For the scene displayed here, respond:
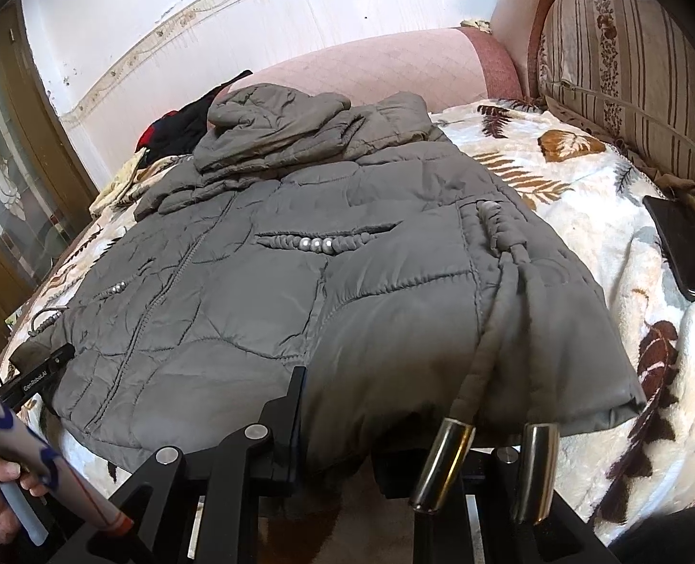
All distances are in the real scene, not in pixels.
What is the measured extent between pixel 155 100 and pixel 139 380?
1.196m

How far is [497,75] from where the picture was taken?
1.578 ft

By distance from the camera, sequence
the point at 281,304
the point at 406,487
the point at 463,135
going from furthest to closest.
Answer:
the point at 463,135
the point at 281,304
the point at 406,487

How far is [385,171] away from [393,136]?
9.0cm

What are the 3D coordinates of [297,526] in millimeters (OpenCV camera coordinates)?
(-22, 116, 103)

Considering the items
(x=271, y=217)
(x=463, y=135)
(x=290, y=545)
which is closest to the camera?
(x=290, y=545)

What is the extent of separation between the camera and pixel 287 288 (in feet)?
0.569

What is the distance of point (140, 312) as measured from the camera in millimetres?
193

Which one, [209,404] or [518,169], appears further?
[518,169]

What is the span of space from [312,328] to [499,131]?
413mm

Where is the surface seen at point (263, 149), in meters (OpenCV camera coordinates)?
(-0.099, -0.161, 0.320)

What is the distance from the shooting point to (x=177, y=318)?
17.4 centimetres

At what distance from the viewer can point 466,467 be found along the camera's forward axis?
0.201 ft

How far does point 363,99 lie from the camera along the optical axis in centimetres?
55.7

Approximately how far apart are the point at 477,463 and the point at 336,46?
81.9 centimetres

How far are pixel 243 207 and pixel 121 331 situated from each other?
0.590 feet

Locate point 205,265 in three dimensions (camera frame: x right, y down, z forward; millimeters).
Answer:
(-115, -15, 221)

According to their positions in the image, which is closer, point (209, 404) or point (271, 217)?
point (209, 404)

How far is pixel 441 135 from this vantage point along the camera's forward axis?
1.077 ft

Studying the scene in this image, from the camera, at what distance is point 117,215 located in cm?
64.3

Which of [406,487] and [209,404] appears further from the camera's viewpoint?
[209,404]

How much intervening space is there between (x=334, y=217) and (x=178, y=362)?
15.2 cm

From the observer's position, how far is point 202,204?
1.161ft
